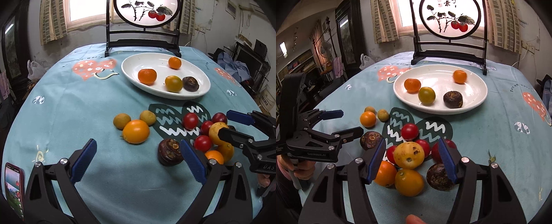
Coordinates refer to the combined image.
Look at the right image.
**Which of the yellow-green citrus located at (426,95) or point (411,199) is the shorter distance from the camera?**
point (411,199)

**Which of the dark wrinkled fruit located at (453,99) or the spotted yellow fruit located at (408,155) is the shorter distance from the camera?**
spotted yellow fruit

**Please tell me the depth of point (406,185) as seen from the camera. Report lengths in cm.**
10.2

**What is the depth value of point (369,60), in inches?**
42.4

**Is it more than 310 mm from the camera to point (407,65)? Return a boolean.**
True

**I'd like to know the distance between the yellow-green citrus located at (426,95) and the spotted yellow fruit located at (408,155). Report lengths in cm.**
14.0

